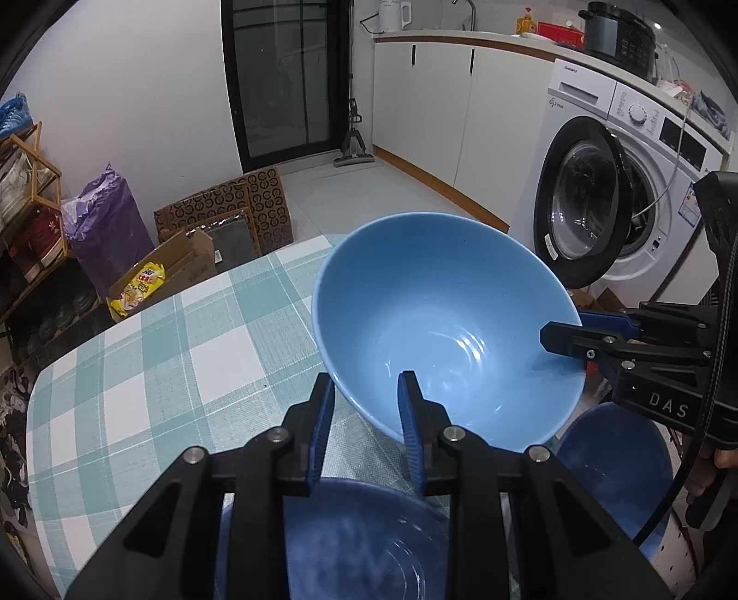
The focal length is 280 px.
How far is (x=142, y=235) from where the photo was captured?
0.683 m

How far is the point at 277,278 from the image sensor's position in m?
0.355

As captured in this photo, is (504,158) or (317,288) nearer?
(317,288)

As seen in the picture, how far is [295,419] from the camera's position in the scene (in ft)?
0.292

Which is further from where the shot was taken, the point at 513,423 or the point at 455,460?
the point at 513,423

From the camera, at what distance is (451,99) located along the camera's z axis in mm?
1001

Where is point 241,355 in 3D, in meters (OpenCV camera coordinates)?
(-0.136, 0.052, 0.281)

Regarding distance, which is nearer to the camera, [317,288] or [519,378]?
[317,288]

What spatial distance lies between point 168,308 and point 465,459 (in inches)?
15.50

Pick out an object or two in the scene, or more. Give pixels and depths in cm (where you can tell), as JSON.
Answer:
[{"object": "table", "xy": [139, 369], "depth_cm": 25.7}, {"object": "washing machine", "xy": [637, 194]}]

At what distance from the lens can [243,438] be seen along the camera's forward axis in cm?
22.2

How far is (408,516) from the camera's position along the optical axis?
0.128 meters

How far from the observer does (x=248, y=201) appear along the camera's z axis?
899 millimetres

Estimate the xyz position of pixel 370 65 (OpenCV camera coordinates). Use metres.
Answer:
(0.017, -1.477, 1.273)

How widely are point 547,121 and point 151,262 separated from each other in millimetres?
1264

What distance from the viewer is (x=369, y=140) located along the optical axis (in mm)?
1672

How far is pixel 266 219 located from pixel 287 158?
82.6 centimetres

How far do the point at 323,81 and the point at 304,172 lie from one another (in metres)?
0.611
